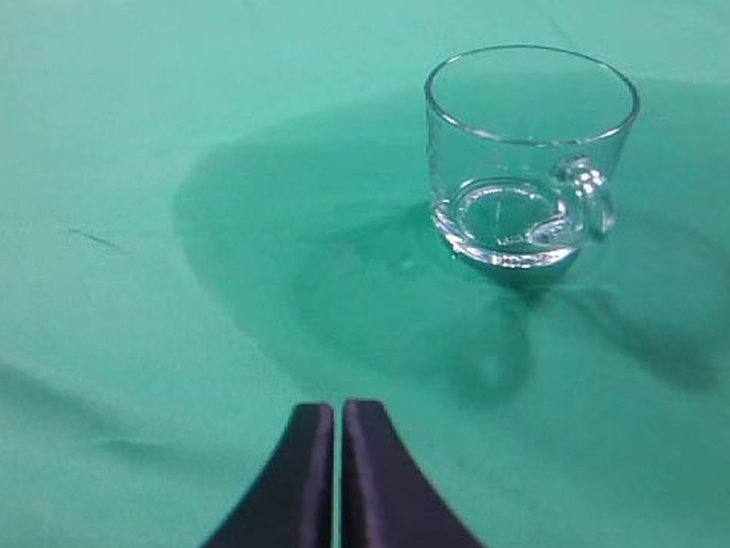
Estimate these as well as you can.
Quick one: depth of the green cloth seen at (66, 222)? In centimeters, please. Answer: 37 centimetres
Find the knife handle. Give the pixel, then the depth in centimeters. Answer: not in frame
I want to know how far the spot at pixel (3, 384) is from the camera. In centimeters, please. Answer: 29 centimetres
